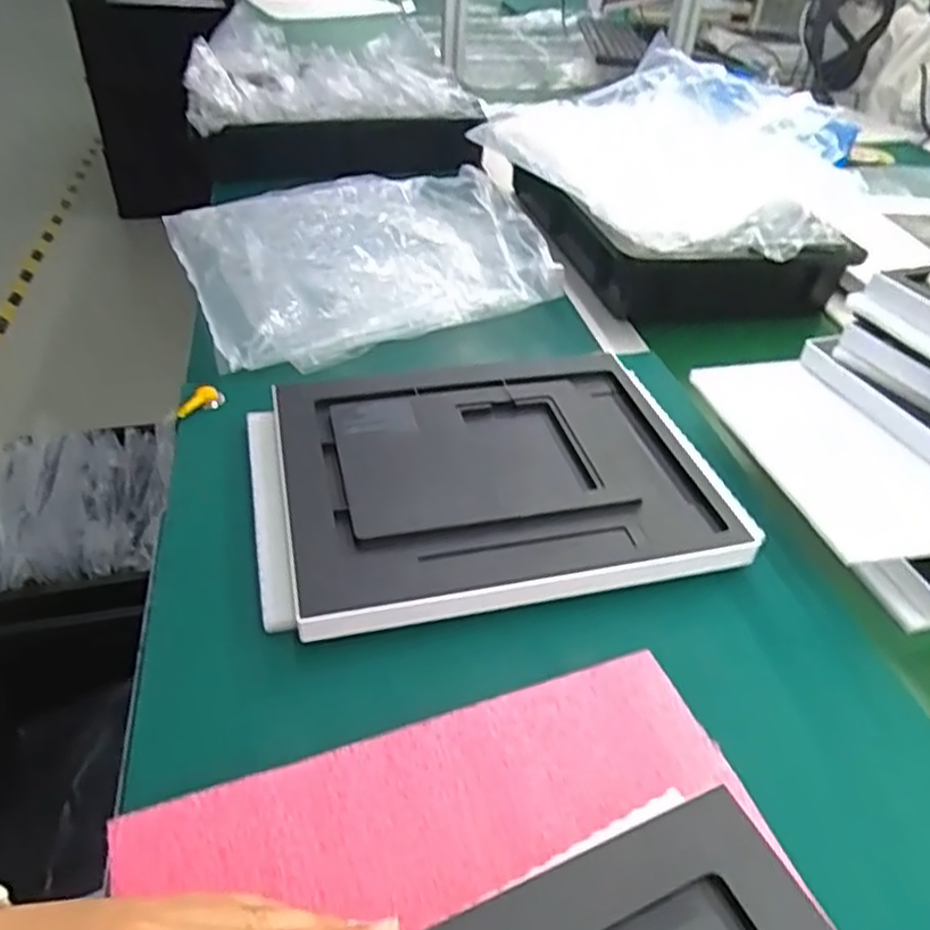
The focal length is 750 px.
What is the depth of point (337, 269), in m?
0.819
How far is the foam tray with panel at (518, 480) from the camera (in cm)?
55.7
